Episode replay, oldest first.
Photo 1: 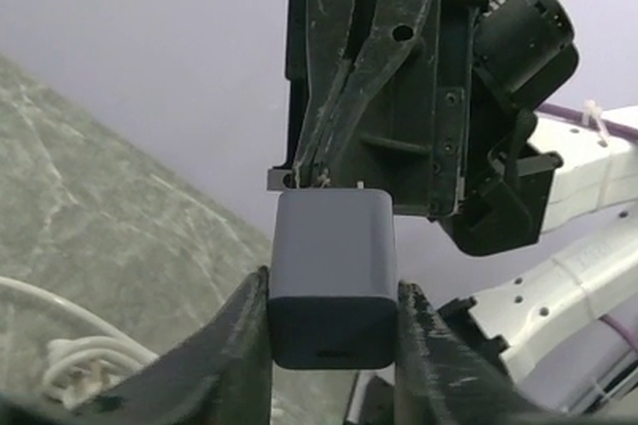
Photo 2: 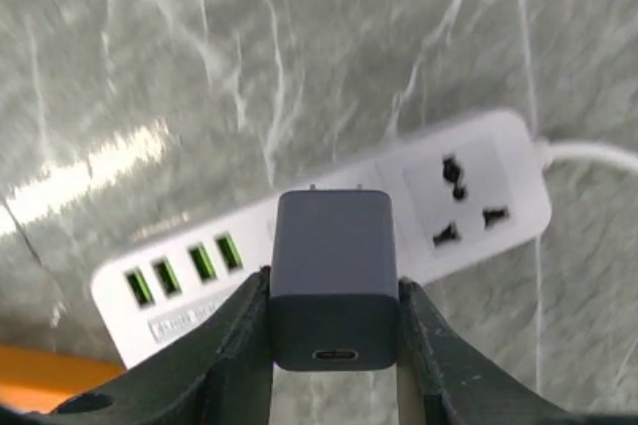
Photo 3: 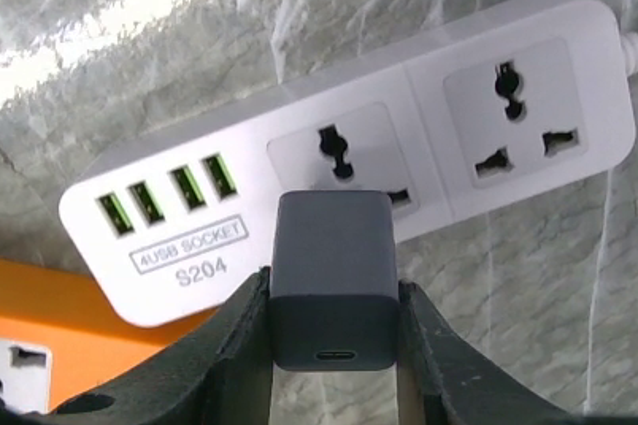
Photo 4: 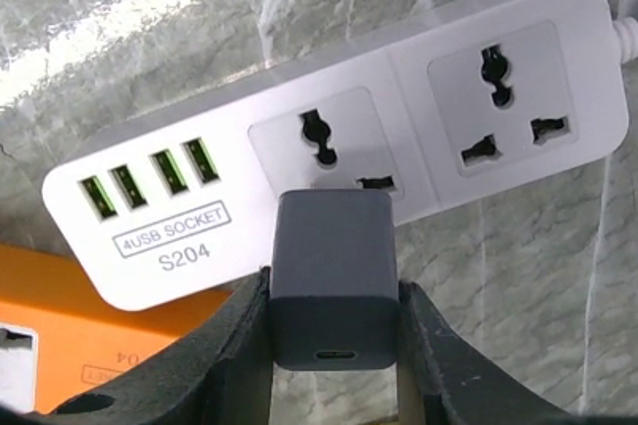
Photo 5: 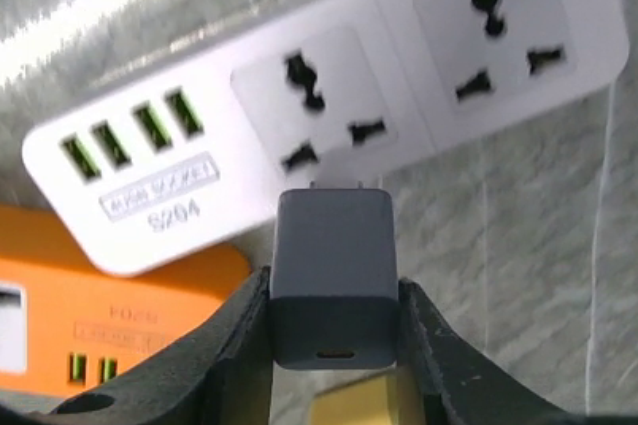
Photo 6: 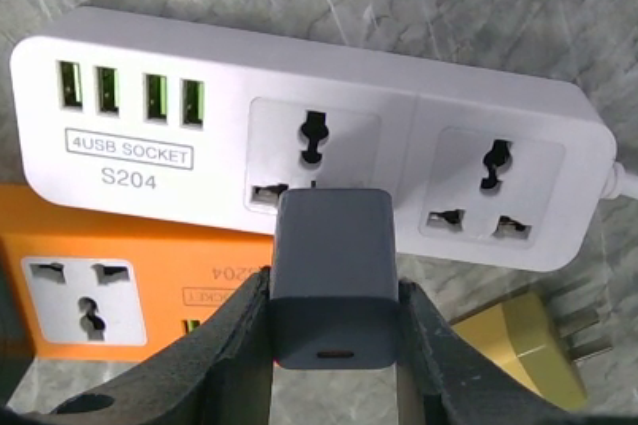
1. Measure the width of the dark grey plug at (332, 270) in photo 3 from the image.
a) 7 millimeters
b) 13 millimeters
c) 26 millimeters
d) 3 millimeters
c
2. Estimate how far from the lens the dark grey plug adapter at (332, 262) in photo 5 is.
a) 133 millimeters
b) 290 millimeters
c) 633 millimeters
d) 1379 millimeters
a
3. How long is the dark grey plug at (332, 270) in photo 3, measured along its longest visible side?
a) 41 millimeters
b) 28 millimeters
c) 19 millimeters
a
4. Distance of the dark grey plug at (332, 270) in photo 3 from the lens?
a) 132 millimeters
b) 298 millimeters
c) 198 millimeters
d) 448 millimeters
a
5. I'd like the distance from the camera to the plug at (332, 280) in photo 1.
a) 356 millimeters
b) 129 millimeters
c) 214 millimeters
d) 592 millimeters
b
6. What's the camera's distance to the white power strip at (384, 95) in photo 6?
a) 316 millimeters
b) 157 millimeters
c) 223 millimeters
b
